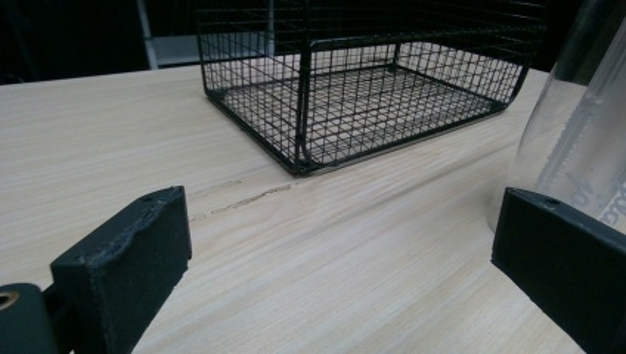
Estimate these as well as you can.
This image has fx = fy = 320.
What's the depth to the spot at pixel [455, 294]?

approx. 6.8 inches

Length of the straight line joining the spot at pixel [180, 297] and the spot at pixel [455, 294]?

approx. 5.7 inches

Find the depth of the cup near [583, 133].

approx. 6.1 inches

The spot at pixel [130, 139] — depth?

approx. 11.3 inches

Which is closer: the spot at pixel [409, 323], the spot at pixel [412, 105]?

the spot at pixel [409, 323]

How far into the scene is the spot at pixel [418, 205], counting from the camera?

approx. 9.2 inches

